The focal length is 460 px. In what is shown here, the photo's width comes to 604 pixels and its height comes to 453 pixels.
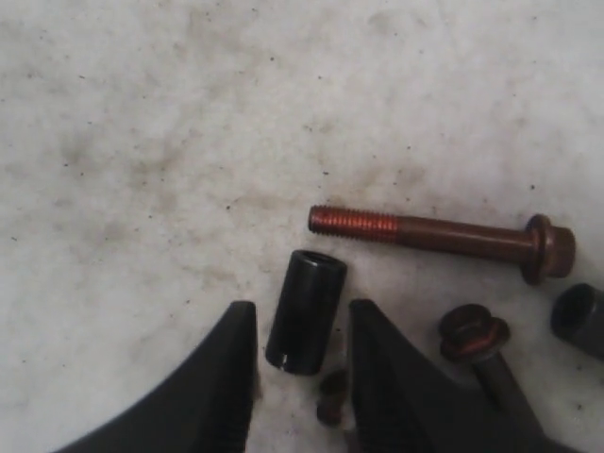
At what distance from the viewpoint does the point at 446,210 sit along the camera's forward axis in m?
0.143

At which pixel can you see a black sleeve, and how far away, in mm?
[311, 283], 133 mm

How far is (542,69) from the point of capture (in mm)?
139

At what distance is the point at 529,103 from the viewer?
0.140 metres

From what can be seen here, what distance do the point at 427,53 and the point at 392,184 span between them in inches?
1.62

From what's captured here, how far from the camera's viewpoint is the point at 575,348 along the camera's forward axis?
14.1cm

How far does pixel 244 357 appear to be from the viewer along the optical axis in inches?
3.77

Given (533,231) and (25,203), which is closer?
(533,231)

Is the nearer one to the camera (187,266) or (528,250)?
(528,250)

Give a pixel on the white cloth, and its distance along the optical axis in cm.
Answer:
[141, 141], 15.0 cm

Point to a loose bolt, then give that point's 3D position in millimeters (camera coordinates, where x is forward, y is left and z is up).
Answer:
(444, 237), at (134, -41, -9)

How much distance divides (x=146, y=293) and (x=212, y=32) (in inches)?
3.42

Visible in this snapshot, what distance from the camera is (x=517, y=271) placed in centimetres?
14.2

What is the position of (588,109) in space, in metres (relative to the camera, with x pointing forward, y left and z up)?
(0.138, -0.085, 0.028)

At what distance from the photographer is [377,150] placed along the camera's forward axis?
14.4 cm

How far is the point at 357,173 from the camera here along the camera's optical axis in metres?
0.145

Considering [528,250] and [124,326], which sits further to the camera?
[124,326]

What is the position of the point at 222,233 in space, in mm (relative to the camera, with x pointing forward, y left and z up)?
(149, 26, -9)

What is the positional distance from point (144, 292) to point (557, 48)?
14.8cm

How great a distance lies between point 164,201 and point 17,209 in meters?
0.050
